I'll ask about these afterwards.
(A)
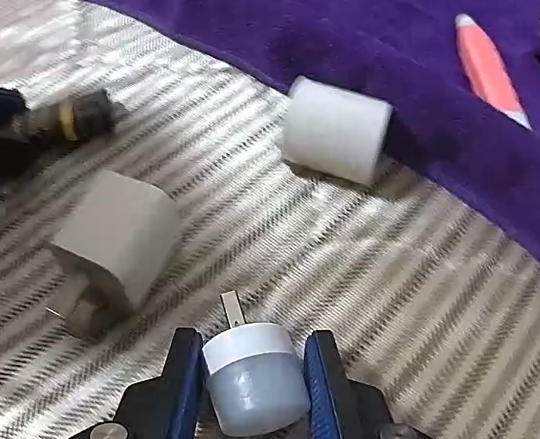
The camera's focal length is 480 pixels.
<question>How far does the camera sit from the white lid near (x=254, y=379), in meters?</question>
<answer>around 0.102 metres</answer>
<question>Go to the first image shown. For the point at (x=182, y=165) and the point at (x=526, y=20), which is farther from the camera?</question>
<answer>the point at (x=526, y=20)</answer>
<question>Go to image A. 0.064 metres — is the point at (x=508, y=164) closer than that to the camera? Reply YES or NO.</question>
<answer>NO</answer>
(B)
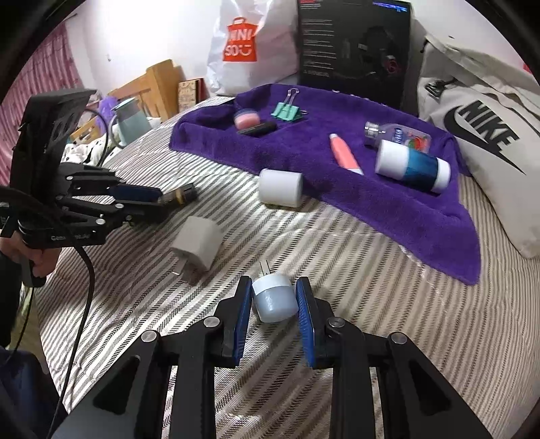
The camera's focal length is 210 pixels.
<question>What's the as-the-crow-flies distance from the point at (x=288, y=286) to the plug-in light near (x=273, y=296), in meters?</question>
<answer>around 0.010 metres</answer>
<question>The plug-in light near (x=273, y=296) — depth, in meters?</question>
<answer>around 0.101 metres</answer>
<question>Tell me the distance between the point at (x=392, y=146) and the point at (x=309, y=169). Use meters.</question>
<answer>around 0.089 metres</answer>
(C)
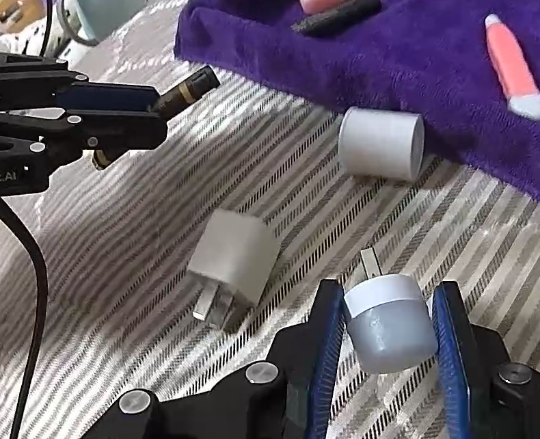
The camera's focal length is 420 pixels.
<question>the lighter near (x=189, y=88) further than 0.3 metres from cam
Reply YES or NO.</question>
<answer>NO</answer>
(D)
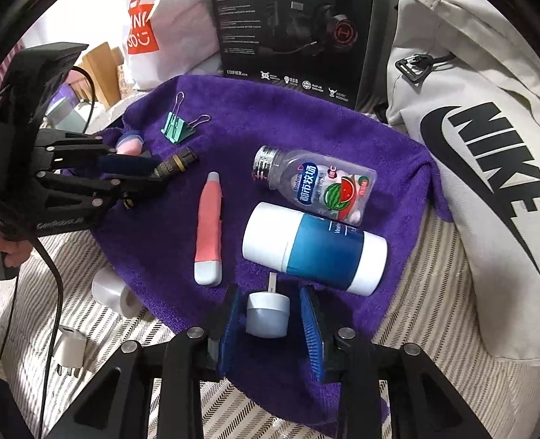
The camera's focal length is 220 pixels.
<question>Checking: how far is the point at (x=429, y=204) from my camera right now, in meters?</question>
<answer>around 0.161 metres</answer>
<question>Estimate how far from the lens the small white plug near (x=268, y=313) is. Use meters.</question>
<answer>around 0.103 metres</answer>
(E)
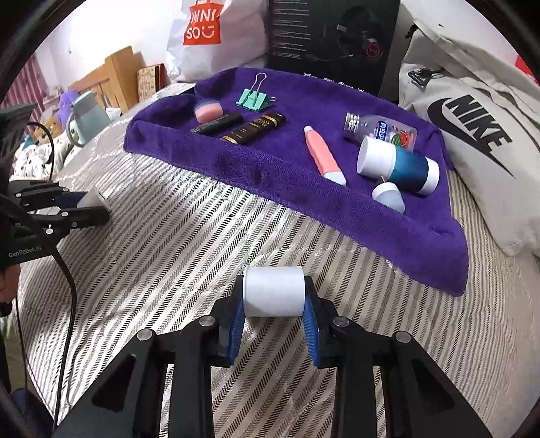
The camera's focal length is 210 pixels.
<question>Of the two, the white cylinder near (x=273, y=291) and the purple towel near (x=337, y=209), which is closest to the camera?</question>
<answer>the white cylinder</answer>
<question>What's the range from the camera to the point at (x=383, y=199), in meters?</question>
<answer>around 0.139 metres</answer>
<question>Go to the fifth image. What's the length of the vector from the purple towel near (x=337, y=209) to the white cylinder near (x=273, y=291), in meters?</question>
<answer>around 0.068 metres</answer>
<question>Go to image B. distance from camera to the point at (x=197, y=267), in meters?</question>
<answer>around 0.138 metres</answer>
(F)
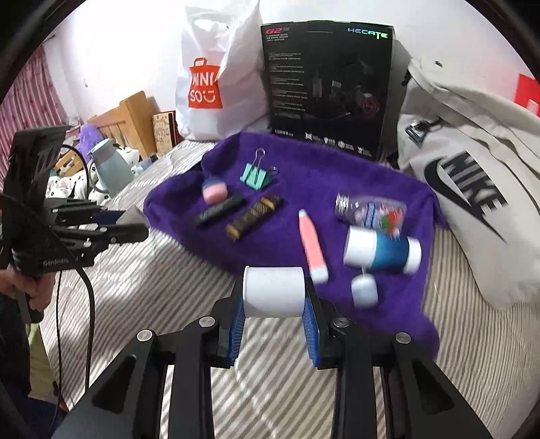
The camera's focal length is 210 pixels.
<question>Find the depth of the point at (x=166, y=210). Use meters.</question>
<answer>around 0.233 metres</answer>
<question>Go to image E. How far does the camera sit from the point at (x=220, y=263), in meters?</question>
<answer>around 0.136 metres</answer>
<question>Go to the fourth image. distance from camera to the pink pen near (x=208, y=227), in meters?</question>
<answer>around 0.142 metres</answer>
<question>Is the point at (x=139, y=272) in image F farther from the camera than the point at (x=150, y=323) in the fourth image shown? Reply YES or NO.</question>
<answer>YES</answer>
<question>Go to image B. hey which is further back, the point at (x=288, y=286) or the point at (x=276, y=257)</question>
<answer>the point at (x=276, y=257)</answer>
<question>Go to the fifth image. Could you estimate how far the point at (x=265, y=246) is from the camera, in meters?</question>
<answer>around 0.142 metres</answer>
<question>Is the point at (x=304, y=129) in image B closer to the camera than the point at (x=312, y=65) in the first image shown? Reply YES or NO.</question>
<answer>NO</answer>
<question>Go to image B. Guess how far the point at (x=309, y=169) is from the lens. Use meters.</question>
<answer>around 0.159 metres</answer>
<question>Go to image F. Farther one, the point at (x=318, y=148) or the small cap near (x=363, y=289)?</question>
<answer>the point at (x=318, y=148)</answer>
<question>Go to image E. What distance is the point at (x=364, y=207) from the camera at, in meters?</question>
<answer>around 0.119 metres</answer>
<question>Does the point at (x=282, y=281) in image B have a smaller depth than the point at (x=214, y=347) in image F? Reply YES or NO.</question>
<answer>NO</answer>
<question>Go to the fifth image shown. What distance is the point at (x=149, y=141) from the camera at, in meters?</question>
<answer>around 0.185 metres</answer>
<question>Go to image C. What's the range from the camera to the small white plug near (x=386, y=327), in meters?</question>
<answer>around 0.099 metres</answer>
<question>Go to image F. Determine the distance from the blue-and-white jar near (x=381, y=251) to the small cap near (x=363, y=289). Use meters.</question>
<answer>around 0.038 metres</answer>
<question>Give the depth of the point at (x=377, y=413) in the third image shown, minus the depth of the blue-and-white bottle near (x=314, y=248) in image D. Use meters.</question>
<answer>0.025 metres</answer>
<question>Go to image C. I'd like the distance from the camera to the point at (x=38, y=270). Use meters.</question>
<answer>around 0.237 metres</answer>
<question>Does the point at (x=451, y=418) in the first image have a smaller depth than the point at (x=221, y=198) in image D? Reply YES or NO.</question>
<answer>YES</answer>
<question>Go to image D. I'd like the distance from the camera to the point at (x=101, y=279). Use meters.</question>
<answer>around 0.113 metres</answer>
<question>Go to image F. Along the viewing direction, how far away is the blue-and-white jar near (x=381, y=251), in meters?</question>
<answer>around 0.170 metres</answer>
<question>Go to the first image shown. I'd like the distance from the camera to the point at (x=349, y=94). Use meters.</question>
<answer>around 0.153 metres</answer>
